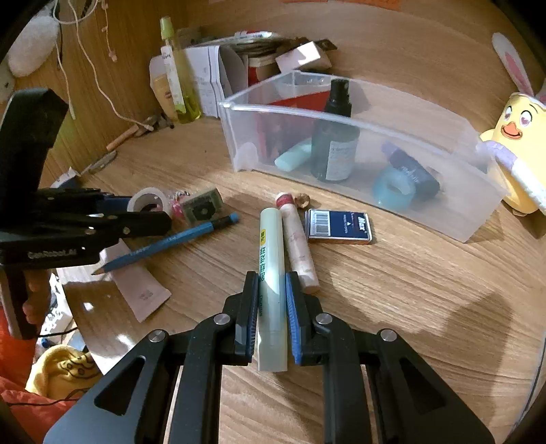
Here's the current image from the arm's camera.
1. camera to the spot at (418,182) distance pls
12.7 centimetres
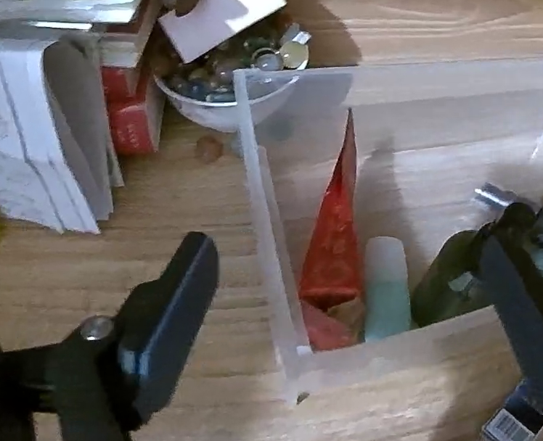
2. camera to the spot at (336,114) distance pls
26.7 centimetres
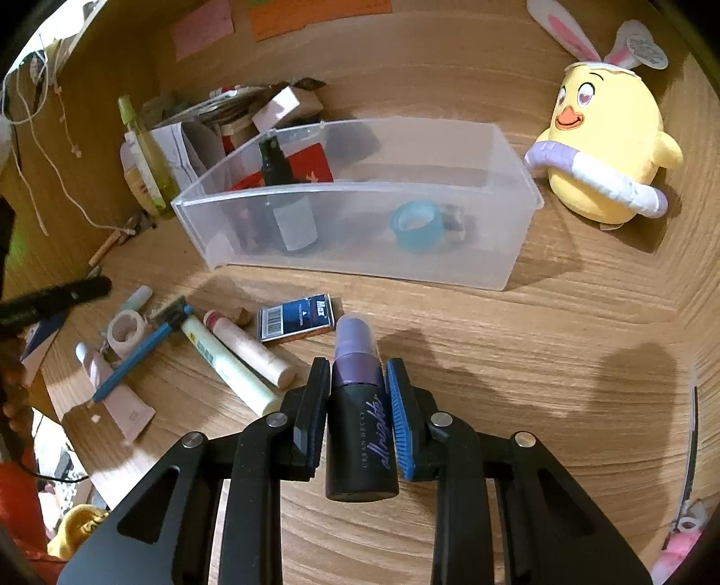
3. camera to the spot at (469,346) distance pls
15.3 centimetres
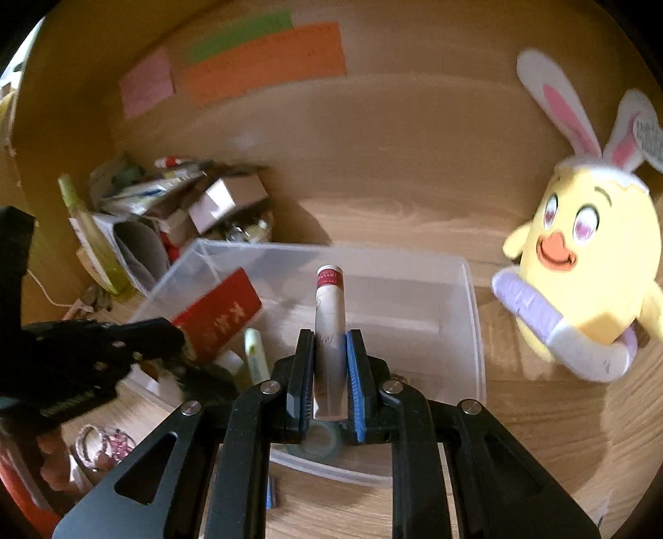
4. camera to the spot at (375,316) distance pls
24.4 centimetres
